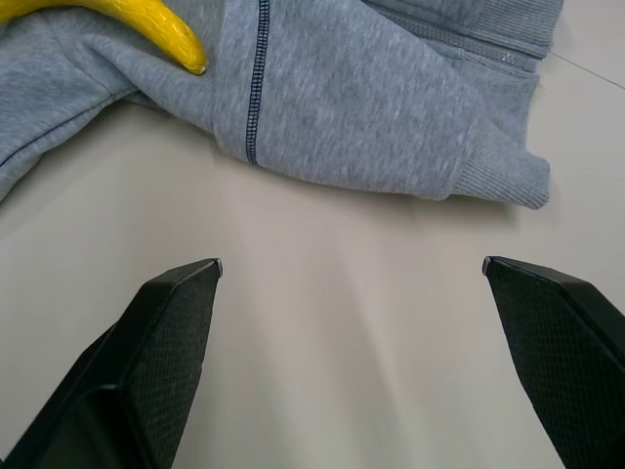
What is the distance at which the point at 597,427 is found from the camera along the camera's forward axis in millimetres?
62

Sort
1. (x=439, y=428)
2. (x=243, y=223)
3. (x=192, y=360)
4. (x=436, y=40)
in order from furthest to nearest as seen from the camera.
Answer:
(x=436, y=40)
(x=243, y=223)
(x=439, y=428)
(x=192, y=360)

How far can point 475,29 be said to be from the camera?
0.235 metres

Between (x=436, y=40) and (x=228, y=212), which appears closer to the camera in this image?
(x=228, y=212)

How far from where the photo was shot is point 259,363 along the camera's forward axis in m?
0.163

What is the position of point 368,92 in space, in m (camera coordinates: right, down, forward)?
(0.028, -0.065, 0.175)

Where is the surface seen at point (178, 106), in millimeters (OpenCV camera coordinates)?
(-63, -62, 188)

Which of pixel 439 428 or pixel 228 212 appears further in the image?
pixel 228 212

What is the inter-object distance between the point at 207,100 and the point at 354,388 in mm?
148

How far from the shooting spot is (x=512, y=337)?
0.294 feet

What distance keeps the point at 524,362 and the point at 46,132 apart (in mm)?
211

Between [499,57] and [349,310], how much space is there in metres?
0.193

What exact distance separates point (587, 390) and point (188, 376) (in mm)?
74

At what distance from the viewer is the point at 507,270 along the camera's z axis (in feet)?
0.302

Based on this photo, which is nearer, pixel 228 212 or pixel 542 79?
pixel 228 212

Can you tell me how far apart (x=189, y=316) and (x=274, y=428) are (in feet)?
0.306

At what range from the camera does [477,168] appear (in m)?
0.174

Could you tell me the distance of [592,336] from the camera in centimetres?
6.3

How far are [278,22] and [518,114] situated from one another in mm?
150

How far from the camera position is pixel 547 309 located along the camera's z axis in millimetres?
75

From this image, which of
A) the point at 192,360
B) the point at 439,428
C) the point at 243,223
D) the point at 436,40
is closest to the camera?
the point at 192,360

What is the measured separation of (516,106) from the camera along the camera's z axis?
231mm

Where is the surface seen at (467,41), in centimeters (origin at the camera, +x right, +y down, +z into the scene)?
(10.1, -12.1, 24.0)
